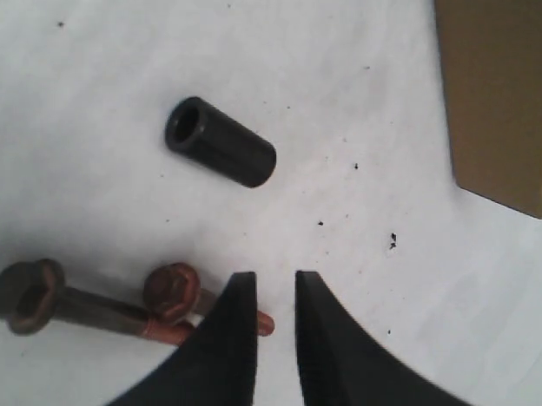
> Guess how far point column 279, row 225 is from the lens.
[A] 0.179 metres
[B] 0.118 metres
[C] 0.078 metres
[A] 0.179 metres
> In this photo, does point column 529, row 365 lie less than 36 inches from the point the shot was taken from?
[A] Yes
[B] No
[A] Yes
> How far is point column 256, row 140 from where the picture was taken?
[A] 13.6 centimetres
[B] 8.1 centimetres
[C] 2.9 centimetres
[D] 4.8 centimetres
[A] 13.6 centimetres
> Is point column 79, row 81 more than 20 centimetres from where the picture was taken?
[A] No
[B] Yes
[A] No
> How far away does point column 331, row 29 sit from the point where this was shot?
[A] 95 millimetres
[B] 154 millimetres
[B] 154 millimetres
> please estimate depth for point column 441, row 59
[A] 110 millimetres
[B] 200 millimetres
[B] 200 millimetres
